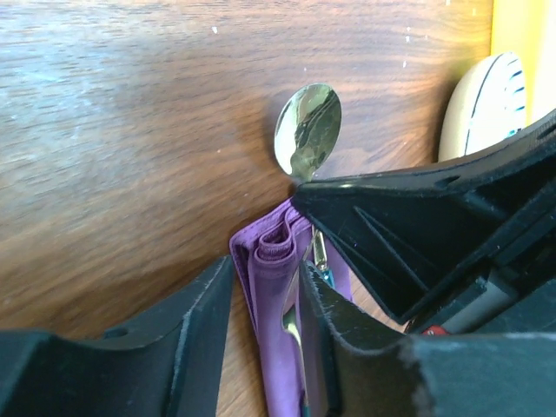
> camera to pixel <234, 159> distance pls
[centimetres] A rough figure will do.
About 15 cm
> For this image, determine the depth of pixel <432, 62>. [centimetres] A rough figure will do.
About 30 cm
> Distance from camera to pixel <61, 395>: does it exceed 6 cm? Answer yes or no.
No
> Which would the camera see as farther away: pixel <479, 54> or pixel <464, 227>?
Pixel <479, 54>
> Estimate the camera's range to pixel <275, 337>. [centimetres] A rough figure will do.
About 17 cm
